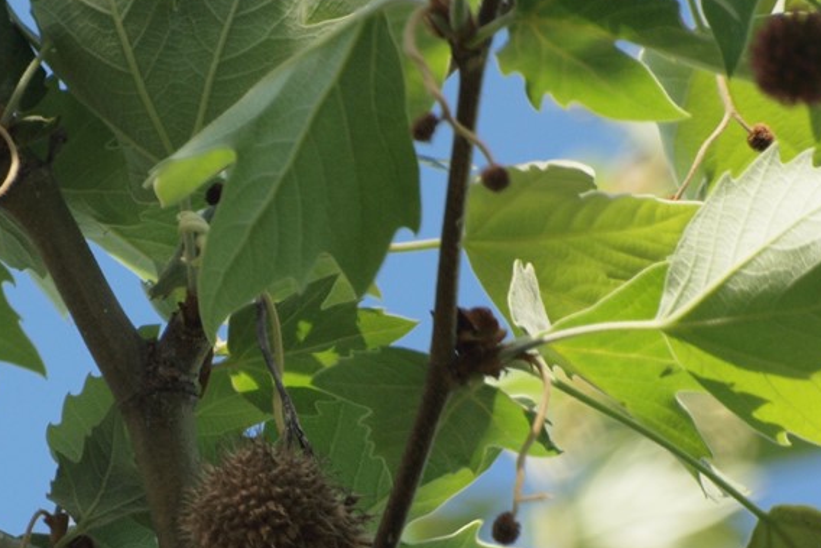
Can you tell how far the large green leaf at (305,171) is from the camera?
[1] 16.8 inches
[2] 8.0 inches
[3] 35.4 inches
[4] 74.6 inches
1
